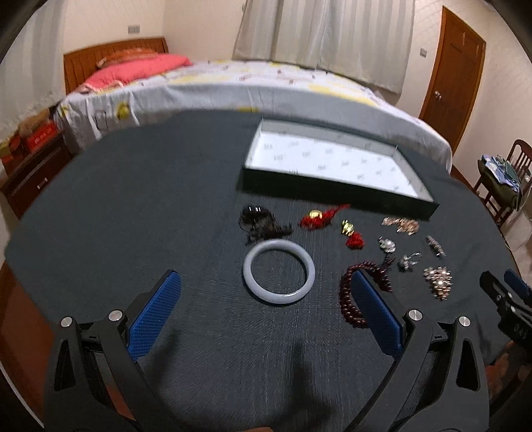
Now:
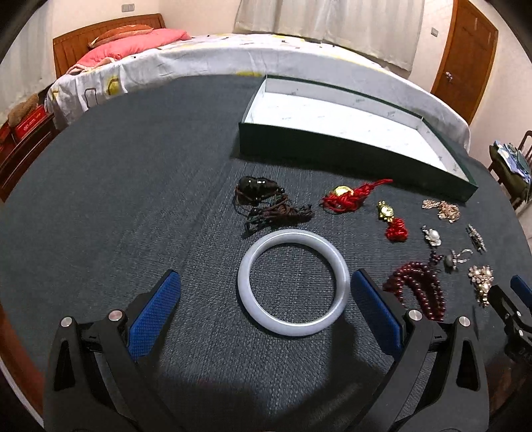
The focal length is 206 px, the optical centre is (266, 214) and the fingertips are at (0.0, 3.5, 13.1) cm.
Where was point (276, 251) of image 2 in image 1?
[267, 253]
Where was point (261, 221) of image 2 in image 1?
[257, 234]
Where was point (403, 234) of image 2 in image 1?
[359, 243]
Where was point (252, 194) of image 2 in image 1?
[252, 217]
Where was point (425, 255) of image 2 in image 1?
[380, 258]
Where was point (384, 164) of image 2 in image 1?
[352, 193]
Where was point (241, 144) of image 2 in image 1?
[243, 181]
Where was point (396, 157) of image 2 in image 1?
[358, 187]
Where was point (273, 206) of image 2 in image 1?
[265, 225]
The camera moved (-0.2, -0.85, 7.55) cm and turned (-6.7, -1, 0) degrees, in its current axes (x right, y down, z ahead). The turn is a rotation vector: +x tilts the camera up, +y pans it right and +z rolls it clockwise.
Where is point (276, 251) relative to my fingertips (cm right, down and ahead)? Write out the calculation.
Same point in image 1: (267, 253)
Lens distortion: too large to triangulate
Depth by eye ≈ 13.3 cm
Right of the camera = (x - centre x) · depth / focal length = (276 - 266) · 13.3 / 206 = 0.6 cm
Down from the camera = (y - centre y) · depth / focal length = (251 - 214) · 13.3 / 206 = 2.4 cm
Offset = (right, down, depth) - fingertips = (0.6, 2.4, 13.3) - (0.0, 3.5, 13.1) = (0.6, -1.1, 0.2) cm
Between the fingers? maybe
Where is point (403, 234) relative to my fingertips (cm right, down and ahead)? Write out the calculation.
Same point in image 1: (359, 243)
Lens distortion: too large to triangulate
Depth by eye ≈ 14.1 cm
Right of the camera ≈ 11.3 cm
Down from the camera ≈ 1.6 cm
Offset = (right, down, depth) - fingertips = (11.3, 1.6, 14.1) - (0.0, 3.5, 13.1) = (11.3, -1.9, 1.0) cm
Between the fingers? no
